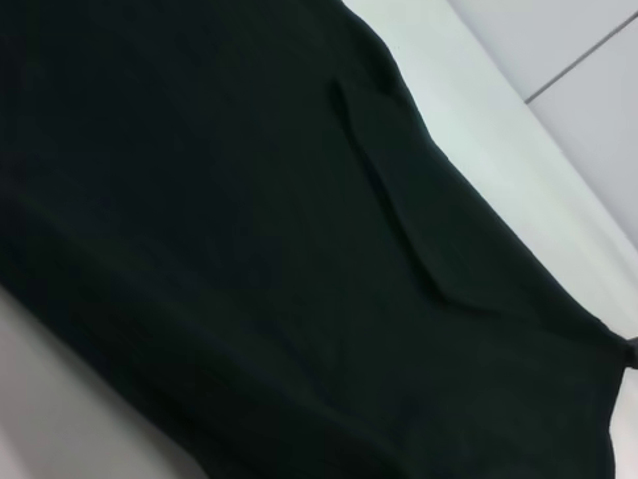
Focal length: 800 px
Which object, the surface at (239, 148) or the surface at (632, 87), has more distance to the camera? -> The surface at (632, 87) lies farther out.
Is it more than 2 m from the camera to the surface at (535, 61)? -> nope
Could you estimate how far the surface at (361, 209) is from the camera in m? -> It's 0.461 m away.
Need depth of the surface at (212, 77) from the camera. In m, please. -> Around 0.426 m.
